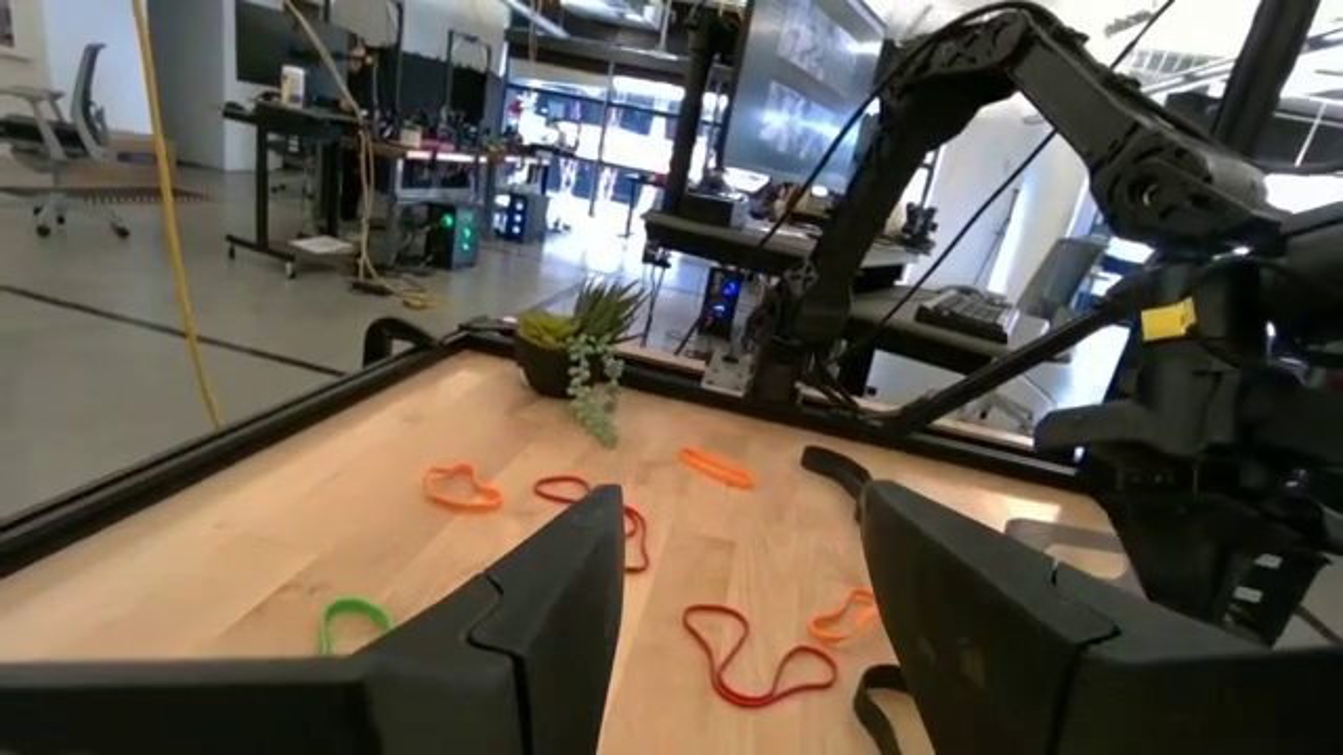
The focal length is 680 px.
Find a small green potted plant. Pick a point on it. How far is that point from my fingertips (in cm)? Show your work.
Where the fingertips would meet: at (739, 503), depth ≈ 11.0 cm
Small green potted plant: at (567, 357), depth ≈ 67.0 cm
Ahead = object depth - fingertip depth = 67.0 - 11.0 = 56.0 cm
Right of the fingertips ≈ -11.7 cm
Down from the fingertips ≈ -4.6 cm
Distance = √(ahead² + right² + down²) = √(56.0² + (-11.7)² + (-4.6)²) = 57.4 cm
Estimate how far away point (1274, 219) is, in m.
0.34
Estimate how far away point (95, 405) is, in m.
2.13
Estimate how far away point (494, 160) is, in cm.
505.5
